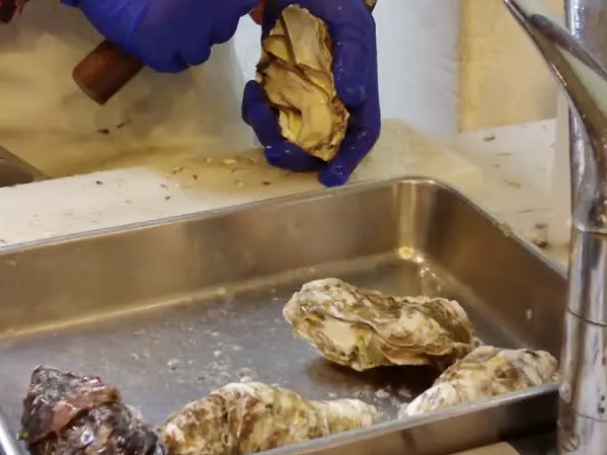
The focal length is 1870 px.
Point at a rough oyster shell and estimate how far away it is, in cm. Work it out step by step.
Location: (255, 421)
Opposite edges: (159, 431), (375, 407)
Apparent size = sqrt((375 - 159)**2 + (431 - 407)**2) = 217 px
Real size ~ 11.7 cm
Depth = focal length * real size / apparent size = 1870 * 11.7 / 217 = 100.8 cm
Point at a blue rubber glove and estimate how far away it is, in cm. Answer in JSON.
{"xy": [352, 63], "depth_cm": 136.0}
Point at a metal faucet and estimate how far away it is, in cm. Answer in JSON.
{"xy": [604, 227], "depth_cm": 90.8}
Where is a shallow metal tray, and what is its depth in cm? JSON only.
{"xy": [236, 329], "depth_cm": 118.4}
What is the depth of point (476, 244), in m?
1.224
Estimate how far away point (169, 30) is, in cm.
130.2
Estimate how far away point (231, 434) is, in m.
1.007
